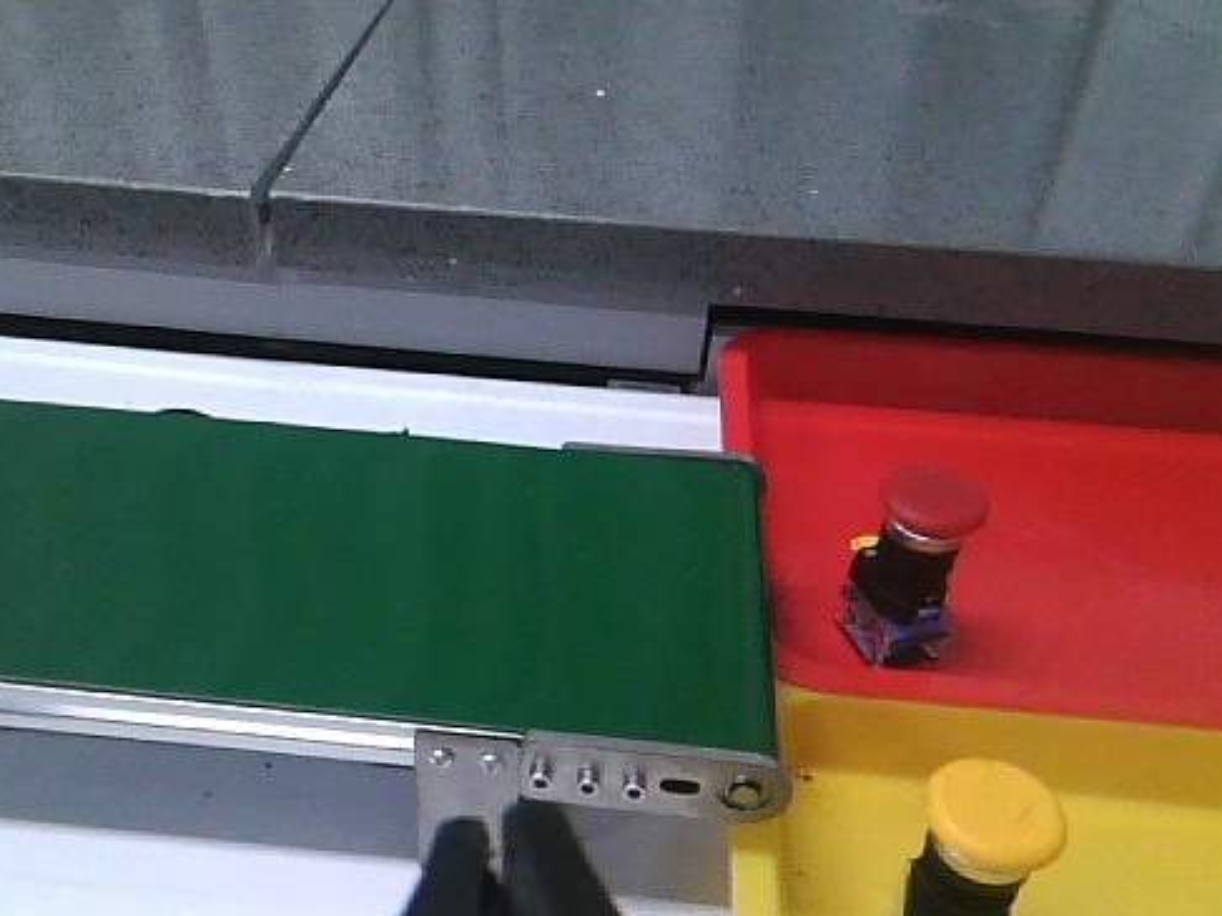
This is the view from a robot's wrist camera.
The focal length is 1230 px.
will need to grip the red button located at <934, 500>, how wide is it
3.7 cm
